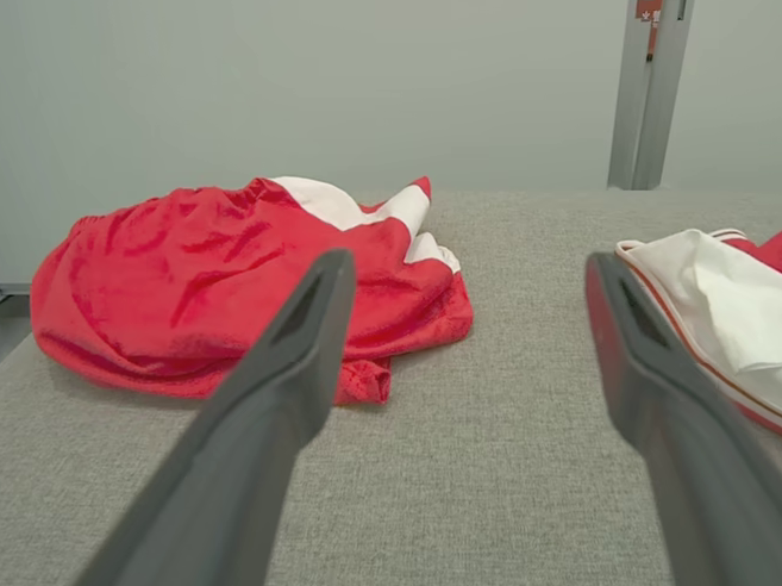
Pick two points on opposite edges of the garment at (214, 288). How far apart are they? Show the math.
Real size ≈ 25.9 cm
Edge pixels: (31, 287), (466, 291)
Size in the image = √((466 - 31)² + (291 - 287)²) = 435 px
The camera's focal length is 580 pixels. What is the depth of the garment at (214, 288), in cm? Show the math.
Distance = focal length × real size / size in the image = 580 × 25.9 / 435 = 34.5 cm
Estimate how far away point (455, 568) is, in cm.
21.2
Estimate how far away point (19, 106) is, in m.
0.771
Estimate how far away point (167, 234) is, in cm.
37.1
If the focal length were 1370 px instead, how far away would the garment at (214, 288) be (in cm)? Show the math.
Distance = focal length × real size / size in the image = 1370 × 25.9 / 435 = 81.6 cm
